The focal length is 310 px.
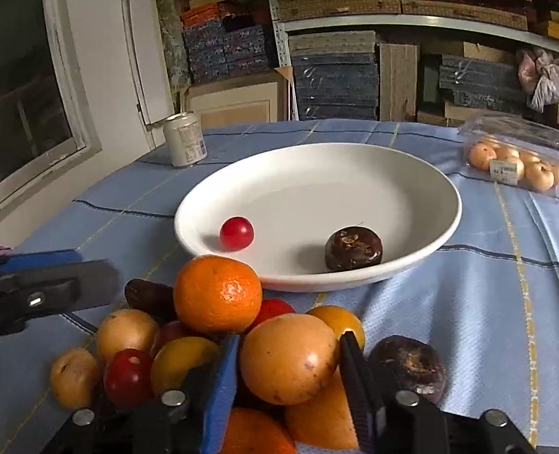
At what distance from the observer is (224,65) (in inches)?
57.94

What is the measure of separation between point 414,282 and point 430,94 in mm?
1305

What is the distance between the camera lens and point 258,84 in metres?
1.306

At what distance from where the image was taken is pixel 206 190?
31.7 centimetres

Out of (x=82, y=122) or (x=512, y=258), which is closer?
(x=512, y=258)

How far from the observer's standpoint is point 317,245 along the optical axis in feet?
0.796

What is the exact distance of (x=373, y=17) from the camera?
0.994 meters

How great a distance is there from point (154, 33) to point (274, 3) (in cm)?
66.7

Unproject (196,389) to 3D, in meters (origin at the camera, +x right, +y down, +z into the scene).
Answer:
(-0.025, 0.047, 0.078)

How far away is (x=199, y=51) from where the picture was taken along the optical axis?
1.483m

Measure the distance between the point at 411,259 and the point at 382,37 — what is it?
4.384 ft

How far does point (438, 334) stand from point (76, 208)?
0.530 metres

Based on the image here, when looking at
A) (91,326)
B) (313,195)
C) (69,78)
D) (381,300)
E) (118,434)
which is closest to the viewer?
(118,434)

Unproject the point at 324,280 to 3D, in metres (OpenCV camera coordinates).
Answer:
(0.025, 0.029, 0.164)

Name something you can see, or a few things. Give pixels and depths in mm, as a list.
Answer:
- dark brown fruit [353, 247]: 194 mm
- orange mandarin [218, 294]: 137 mm
- yellow-orange round fruit [289, 358]: 98 mm
- white plate [443, 177]: 260 mm
- red cherry tomato [237, 233]: 239 mm
- pale drink can [185, 139]: 479 mm

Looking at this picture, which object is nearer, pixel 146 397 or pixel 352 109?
pixel 146 397

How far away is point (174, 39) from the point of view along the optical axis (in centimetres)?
142.2

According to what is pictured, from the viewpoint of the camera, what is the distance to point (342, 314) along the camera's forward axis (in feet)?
0.479
